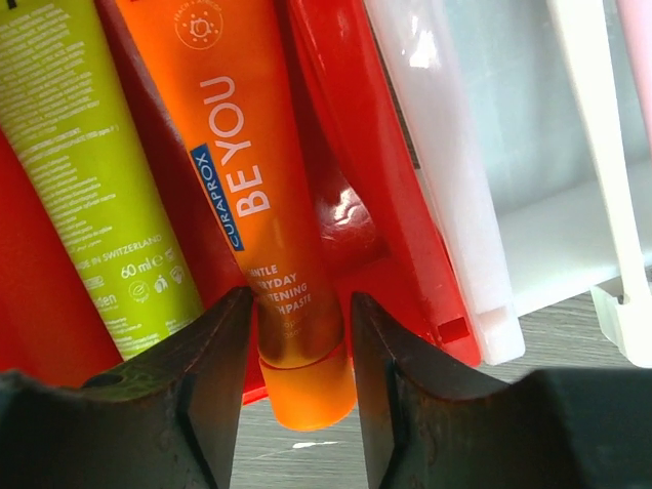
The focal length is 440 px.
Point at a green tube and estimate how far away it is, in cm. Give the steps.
Pixel: (65, 154)
Opposite edges: (33, 186), (135, 131)
Apparent size = √((135 − 33)² + (186 − 131)²) = 116 px
Real size ≈ 3.4 cm
Distance from the camera = focal length × real size ÷ apparent size = 440 × 3.4 ÷ 116 = 12.9 cm
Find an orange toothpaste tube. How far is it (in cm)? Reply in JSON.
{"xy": [250, 185], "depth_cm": 12.0}
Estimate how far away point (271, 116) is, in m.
0.12
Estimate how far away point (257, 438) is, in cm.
25.7
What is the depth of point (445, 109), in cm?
7.8
